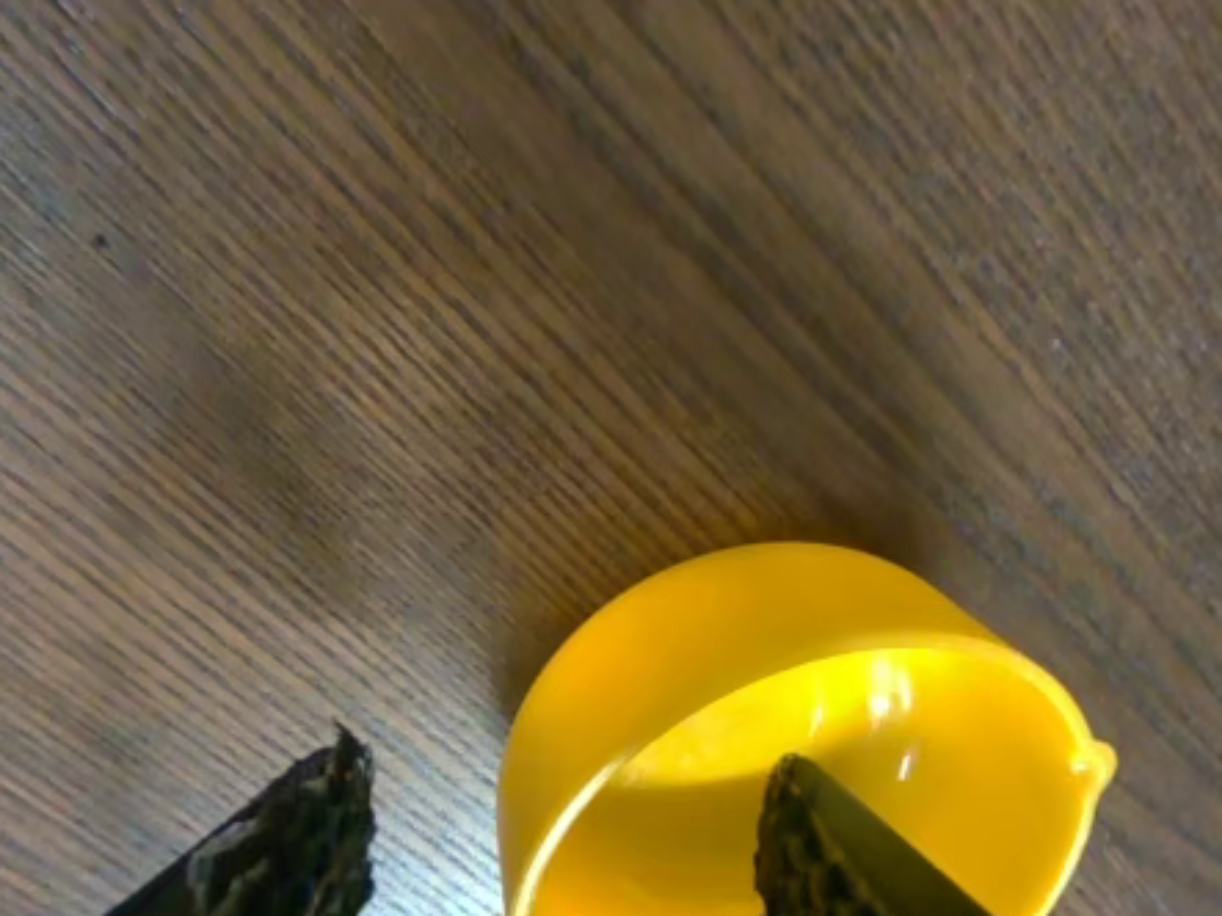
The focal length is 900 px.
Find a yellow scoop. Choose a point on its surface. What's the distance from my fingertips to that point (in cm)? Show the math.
Where the fingertips would meet: pixel (573, 802), depth ~ 9.5 cm
Yellow scoop: pixel (784, 649), depth ~ 8.1 cm
Ahead = object depth - fingertip depth = 8.1 - 9.5 = -1.4 cm
Right of the fingertips ~ 1.9 cm
Down from the fingertips ~ -1.9 cm
Total distance = sqrt(ahead**2 + right**2 + down**2) = sqrt((-1.4)**2 + 1.9**2 + (-1.9)**2) = 3.0 cm
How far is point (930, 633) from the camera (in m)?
0.08
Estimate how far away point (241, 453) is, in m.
0.10
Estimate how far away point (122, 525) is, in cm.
10.4
